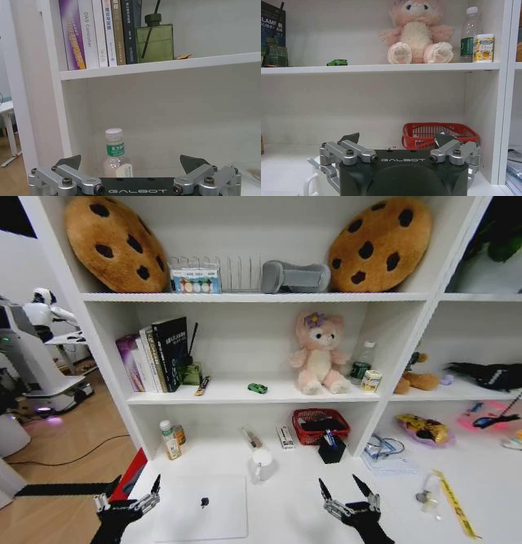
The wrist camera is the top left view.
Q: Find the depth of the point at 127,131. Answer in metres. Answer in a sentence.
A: From the look of it, the point at 127,131 is 0.695 meters from the camera.
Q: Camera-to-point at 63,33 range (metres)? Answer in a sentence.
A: Seen from the camera, the point at 63,33 lies at a depth of 0.481 meters.
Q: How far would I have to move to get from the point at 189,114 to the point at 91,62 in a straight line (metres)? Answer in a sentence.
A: From the point at 189,114 to the point at 91,62 it is 0.365 meters.
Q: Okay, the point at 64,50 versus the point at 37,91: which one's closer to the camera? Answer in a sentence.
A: Depth-wise, of the point at 64,50 and the point at 37,91, the nearer is the point at 64,50.
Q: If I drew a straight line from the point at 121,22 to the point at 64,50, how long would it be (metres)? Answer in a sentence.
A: A string stretched from the point at 121,22 to the point at 64,50 would measure 0.141 meters.
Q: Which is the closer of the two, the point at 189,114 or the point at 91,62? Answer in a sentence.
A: Between the point at 189,114 and the point at 91,62, the one closer to the camera is the point at 91,62.
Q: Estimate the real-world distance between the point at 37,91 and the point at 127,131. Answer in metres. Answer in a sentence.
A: Between the point at 37,91 and the point at 127,131, the distance is 0.322 meters.
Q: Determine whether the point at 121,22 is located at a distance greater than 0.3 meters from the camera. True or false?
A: True.
